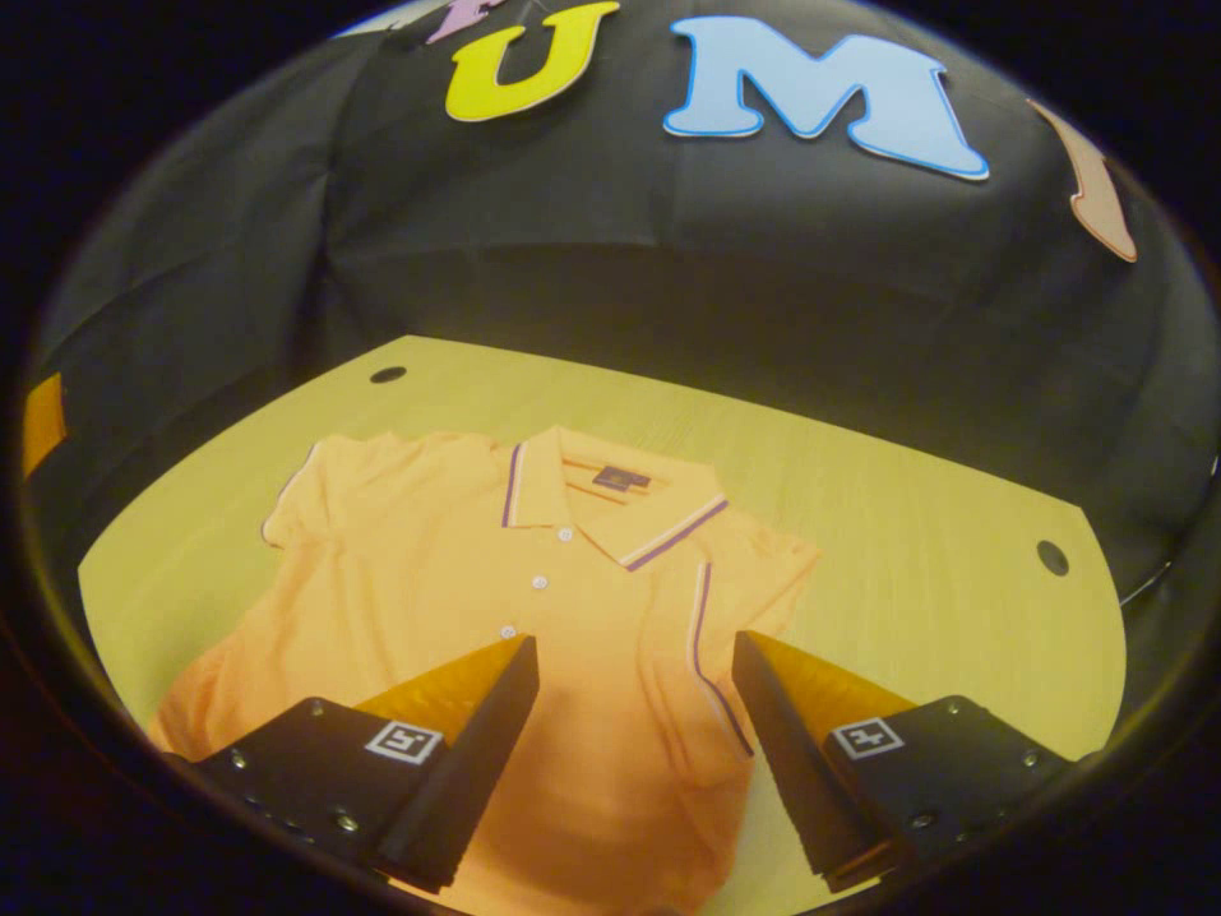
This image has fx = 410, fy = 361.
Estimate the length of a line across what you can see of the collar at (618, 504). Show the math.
True size ≈ 14.6 cm
Edge pixels: (508, 476), (699, 526)
Size in pixels = √((699 - 508)² + (526 - 476)²) = 197 px
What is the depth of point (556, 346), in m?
0.511
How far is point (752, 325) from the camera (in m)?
0.406
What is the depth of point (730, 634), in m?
0.203
